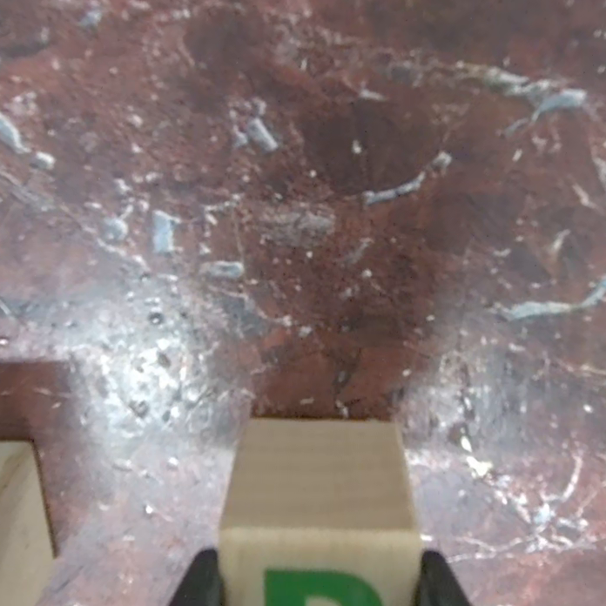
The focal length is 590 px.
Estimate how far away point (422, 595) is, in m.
0.083
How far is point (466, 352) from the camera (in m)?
0.110
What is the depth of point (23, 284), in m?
0.106
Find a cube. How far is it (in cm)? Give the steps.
Location: (321, 542)
Edges: (219, 558), (420, 564)
Span in pixels = sqrt((420 - 219)^2 + (564 - 558)^2) = 201 px
Physical span: about 2.9 cm
Depth = focal length * physical span / span in pixels = 590 * 2.9 / 201 = 8.5 cm
